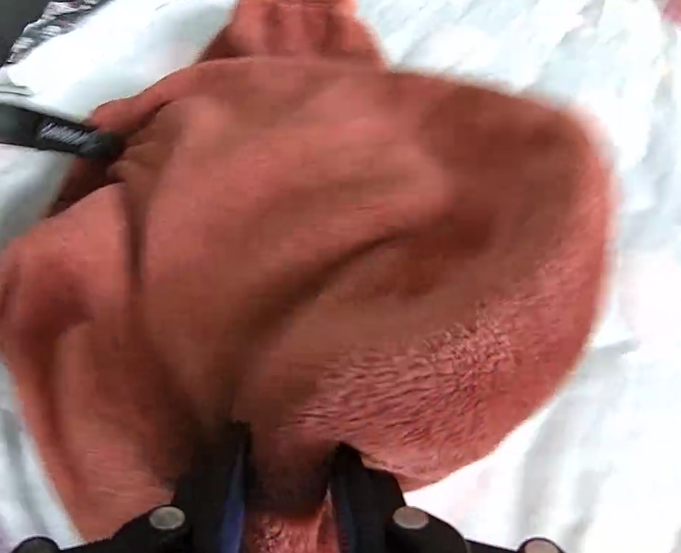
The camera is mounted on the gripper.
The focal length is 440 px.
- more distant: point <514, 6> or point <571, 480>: point <514, 6>
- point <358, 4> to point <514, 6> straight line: 0.207 m
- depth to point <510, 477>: 0.212 m
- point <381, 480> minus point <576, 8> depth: -0.393 m
